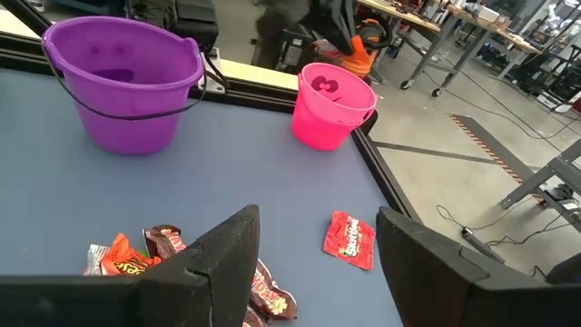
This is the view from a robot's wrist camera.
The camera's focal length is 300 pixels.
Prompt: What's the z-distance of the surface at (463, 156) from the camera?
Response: Approximately 109.3 in

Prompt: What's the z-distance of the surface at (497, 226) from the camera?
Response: Approximately 84.2 in

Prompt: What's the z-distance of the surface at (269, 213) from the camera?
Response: Approximately 16.3 in

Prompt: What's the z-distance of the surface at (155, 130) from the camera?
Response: Approximately 14.9 in

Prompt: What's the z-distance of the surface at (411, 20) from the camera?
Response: Approximately 123.8 in

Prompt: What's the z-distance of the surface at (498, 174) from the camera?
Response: Approximately 109.1 in

